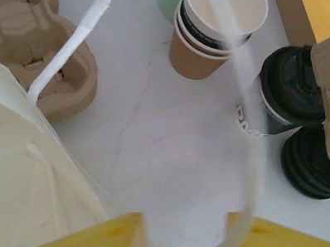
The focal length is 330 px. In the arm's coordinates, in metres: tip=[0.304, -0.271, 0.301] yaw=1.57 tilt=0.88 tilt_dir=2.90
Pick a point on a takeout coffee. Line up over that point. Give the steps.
Takeout coffee: pixel (288, 85)
Where the gripper would land: (112, 240)
Gap right in the image ≈ 0.152 m
Gap up in the image ≈ 0.139 m
Image right, in the arm's axes = (cos(yaw), sin(yaw)) = (cos(1.57), sin(1.57)) = (0.001, 1.000)
Image up, in the arm's axes = (-sin(yaw), cos(yaw)) = (-1.000, 0.001)
Move = gap right * image right + gap up * image up = 0.152 * (0.001, 1.000) + 0.139 * (-1.000, 0.001) = (-0.139, 0.152) m
New position = tip + move = (0.304, -0.271) + (-0.139, 0.152) = (0.165, -0.119) m
Length of the move = sqrt((-0.139)^2 + 0.152^2) = 0.206 m
Lined up before moving (within 0.02 m)? 0.206 >= 0.02, so no
